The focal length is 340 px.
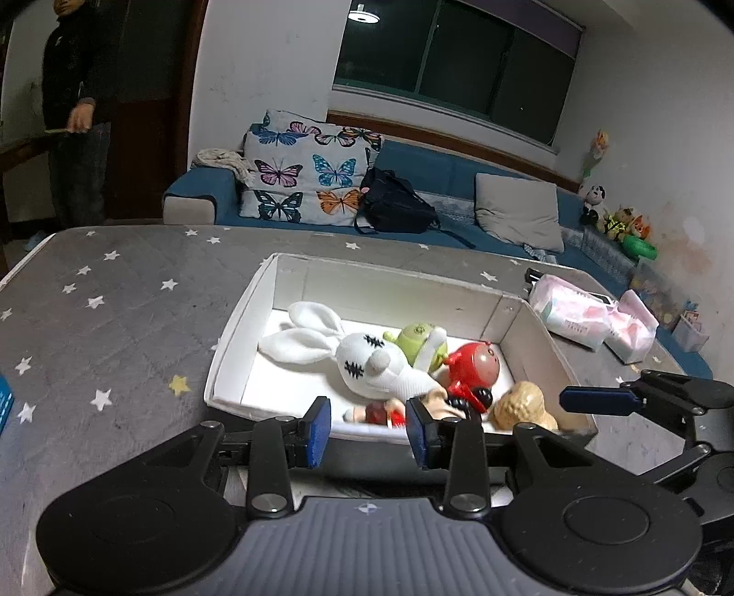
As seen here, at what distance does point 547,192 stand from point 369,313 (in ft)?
6.625

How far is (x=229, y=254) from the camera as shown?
448 millimetres

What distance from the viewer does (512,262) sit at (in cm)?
64.1

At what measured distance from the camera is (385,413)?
0.737 ft

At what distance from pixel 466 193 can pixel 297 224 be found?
3.564ft

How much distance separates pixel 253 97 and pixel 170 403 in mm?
1850

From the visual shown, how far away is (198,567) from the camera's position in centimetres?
3.9

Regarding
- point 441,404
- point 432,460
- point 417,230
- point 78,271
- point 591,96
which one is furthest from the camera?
point 591,96

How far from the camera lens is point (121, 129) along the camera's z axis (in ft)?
4.853

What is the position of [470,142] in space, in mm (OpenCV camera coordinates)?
(722, -1288, 2107)

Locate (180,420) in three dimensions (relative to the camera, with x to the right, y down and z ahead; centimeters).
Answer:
(-14.9, 7.7, 23.1)

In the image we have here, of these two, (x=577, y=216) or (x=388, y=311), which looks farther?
(x=577, y=216)

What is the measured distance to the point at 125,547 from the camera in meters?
0.038

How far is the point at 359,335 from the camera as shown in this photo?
281 millimetres

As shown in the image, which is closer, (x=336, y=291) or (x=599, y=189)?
(x=336, y=291)

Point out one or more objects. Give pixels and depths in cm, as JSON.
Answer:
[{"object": "white cardboard box", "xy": [239, 321], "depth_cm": 23.5}, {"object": "tan peanut-shaped toy", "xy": [521, 406], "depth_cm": 24.5}, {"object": "black bag", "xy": [395, 206], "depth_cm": 142.2}, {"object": "white plush rabbit", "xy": [367, 362], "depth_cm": 26.2}, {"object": "green toy", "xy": [420, 342], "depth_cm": 29.0}]

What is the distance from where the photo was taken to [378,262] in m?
0.512

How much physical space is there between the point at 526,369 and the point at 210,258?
420 mm
